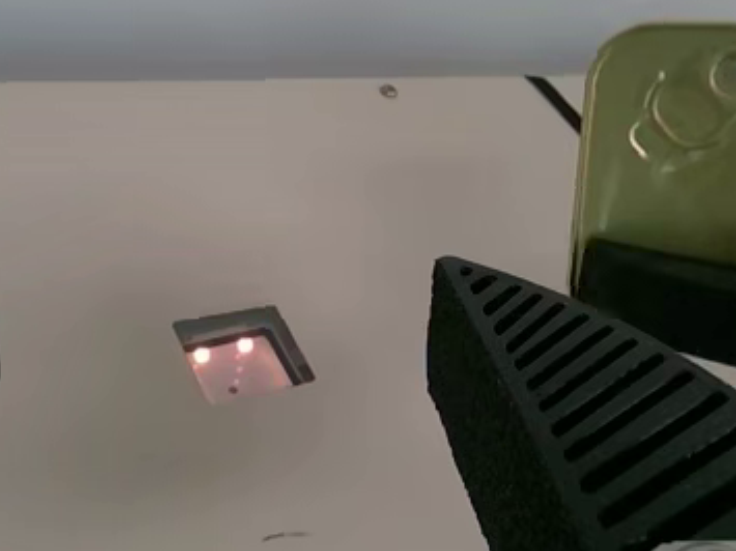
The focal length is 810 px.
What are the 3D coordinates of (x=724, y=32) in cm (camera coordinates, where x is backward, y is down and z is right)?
(-26.7, -7.6, 11.0)

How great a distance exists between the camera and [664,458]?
0.09m

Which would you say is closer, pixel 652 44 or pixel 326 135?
pixel 652 44

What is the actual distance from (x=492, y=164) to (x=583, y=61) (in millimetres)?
307

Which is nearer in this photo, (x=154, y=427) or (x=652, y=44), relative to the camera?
(x=652, y=44)

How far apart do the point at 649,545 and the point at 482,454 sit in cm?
3.5

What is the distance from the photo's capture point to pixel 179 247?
44.3 cm

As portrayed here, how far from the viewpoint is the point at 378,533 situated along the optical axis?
373 mm

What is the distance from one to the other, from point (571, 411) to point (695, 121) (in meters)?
0.20

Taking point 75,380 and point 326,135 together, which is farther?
point 326,135

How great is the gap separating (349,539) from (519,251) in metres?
0.26

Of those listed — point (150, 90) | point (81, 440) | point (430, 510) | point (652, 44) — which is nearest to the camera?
point (652, 44)

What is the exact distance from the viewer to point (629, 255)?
26.8 cm

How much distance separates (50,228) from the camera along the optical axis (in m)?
0.42

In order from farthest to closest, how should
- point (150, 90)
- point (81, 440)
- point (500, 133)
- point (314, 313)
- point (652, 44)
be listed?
point (500, 133) > point (150, 90) > point (314, 313) > point (81, 440) > point (652, 44)

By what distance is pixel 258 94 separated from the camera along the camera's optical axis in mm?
570

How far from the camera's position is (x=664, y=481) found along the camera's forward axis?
0.09 meters

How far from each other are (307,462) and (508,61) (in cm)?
53.8

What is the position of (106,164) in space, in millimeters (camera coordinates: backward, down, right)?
(-465, -66, -155)

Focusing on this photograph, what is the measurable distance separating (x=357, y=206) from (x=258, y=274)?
0.10 metres

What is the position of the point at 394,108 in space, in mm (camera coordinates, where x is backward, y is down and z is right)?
(-622, -127, 19)

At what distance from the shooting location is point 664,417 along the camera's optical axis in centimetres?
9.5

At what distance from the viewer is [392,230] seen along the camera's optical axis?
20.59 inches
